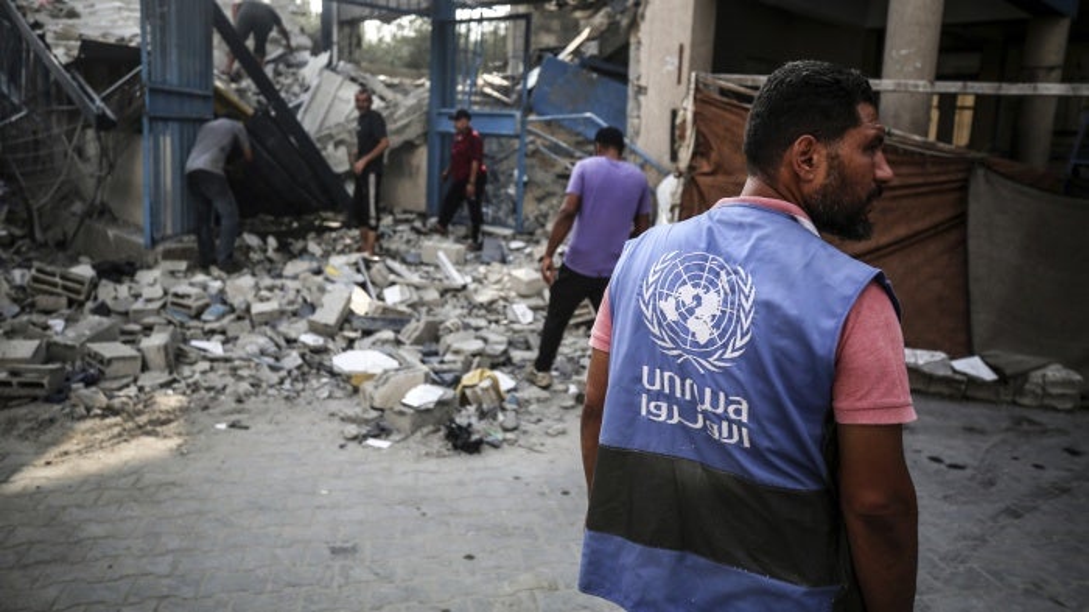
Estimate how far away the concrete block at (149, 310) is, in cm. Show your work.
Endpoints: (128, 312), (165, 302)
Real size: about 33.4 cm
Size in pixels = sqrt((165 - 128)^2 + (312 - 302)^2) = 38 px
Focal length: about 800 px
Depth = focal length * real size / size in pixels = 800 * 33.4 / 38 = 703.2 cm
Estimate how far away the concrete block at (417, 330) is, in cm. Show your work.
Endpoints: (398, 335), (439, 335)
Real size: about 35.9 cm
Size in pixels = 439 - 398 = 41 px
Depth = focal length * real size / size in pixels = 800 * 35.9 / 41 = 700.5 cm
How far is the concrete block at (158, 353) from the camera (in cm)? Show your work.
Endpoints: (156, 332), (156, 371)
Real size: about 29.6 cm
Size in pixels = 371 - 332 = 39 px
Depth = focal length * real size / size in pixels = 800 * 29.6 / 39 = 607.2 cm
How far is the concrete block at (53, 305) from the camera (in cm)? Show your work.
Endpoints: (33, 301), (69, 304)
Real size: about 31.7 cm
Size in pixels = sqrt((69 - 33)^2 + (304 - 301)^2) = 36 px
Depth = focal length * real size / size in pixels = 800 * 31.7 / 36 = 704.4 cm
